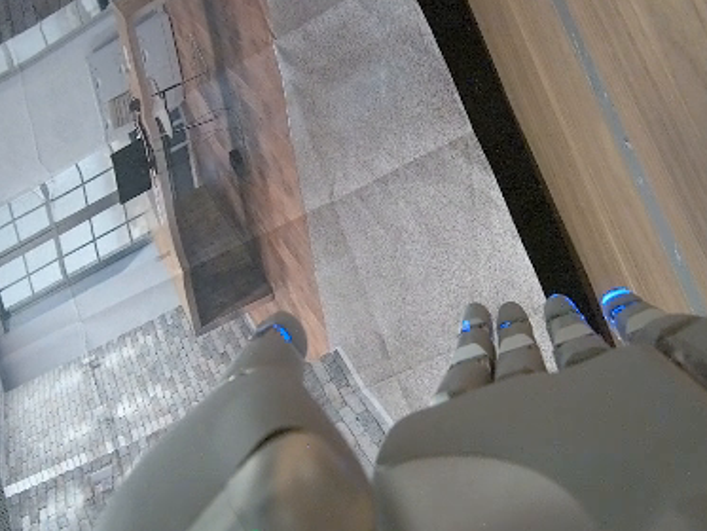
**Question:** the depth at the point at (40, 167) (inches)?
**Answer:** About 28.2 inches

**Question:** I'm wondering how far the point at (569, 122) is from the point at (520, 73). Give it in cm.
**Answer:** About 11.7 centimetres

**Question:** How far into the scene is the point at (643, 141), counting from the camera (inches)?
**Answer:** About 9.5 inches

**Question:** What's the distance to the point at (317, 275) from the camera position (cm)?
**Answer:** About 55.3 centimetres

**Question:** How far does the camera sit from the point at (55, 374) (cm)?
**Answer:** About 66.5 centimetres

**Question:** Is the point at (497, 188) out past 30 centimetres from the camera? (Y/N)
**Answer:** Y

